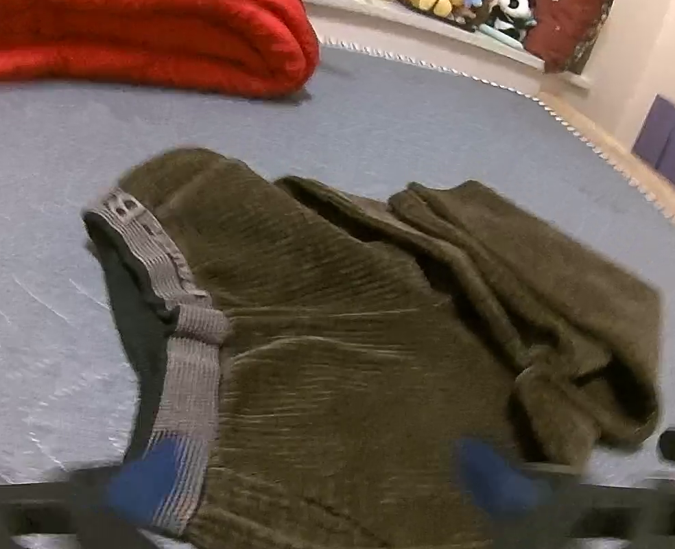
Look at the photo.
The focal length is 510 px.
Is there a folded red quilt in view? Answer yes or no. Yes.
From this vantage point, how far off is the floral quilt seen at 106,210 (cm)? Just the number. No floral quilt in view.
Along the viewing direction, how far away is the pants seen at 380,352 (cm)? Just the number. 39.2
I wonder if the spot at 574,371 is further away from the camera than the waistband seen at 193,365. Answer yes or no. Yes.
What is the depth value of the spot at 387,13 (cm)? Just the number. 126.4
